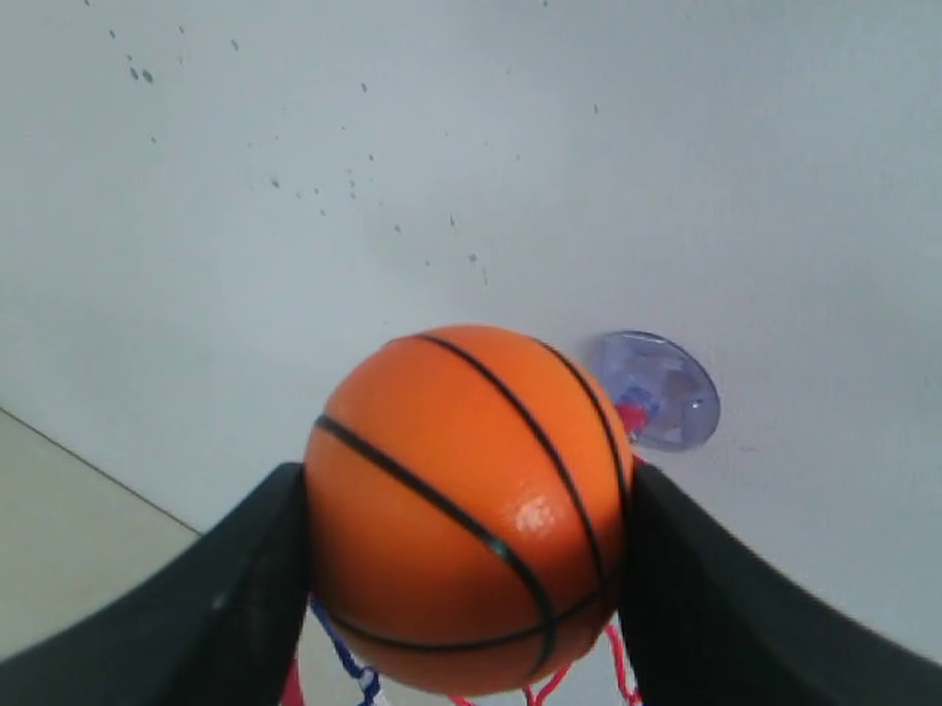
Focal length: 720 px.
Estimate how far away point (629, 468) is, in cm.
11.2
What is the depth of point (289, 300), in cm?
31.4
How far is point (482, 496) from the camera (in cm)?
9.6
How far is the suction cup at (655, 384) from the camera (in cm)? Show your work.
True span ~ 4.3 cm
Opposite edges: (623, 331), (695, 448)
Span in pixels = sqrt((695 - 623)**2 + (448 - 331)**2) = 137 px
Distance = focal length * true span / span in pixels = 720 * 4.3 / 137 = 22.6 cm
